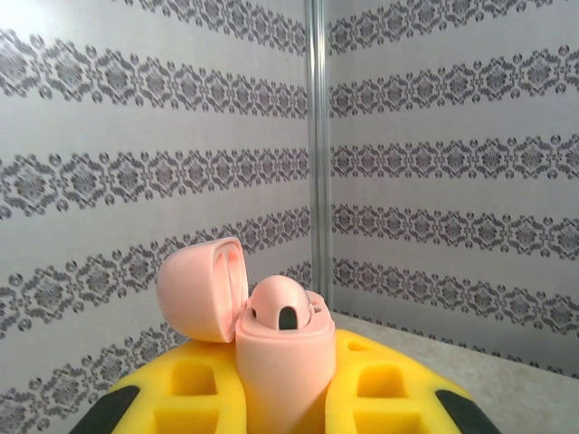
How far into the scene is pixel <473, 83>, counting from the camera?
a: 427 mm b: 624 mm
b
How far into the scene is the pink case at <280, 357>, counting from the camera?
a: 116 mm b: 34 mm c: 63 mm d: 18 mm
c
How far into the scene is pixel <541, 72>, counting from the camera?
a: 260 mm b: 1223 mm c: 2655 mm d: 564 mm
d
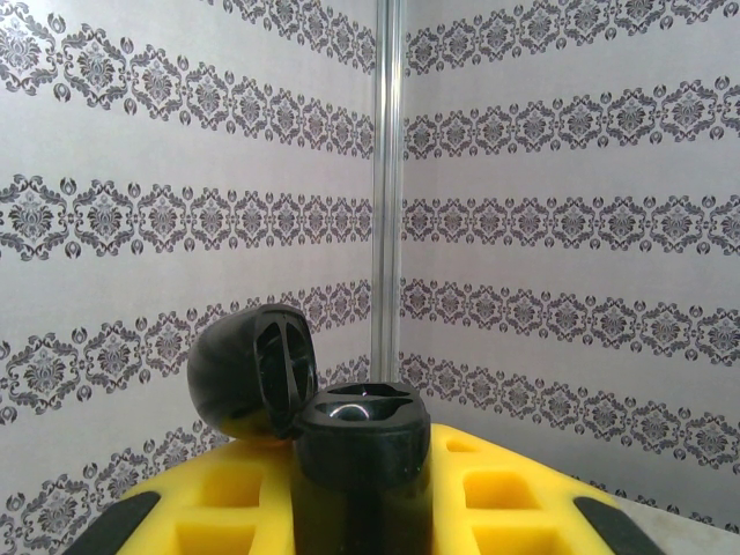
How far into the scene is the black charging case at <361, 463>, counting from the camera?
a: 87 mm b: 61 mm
b
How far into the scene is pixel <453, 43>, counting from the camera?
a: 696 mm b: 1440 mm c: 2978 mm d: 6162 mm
a
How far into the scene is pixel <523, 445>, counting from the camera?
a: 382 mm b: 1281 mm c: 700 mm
c
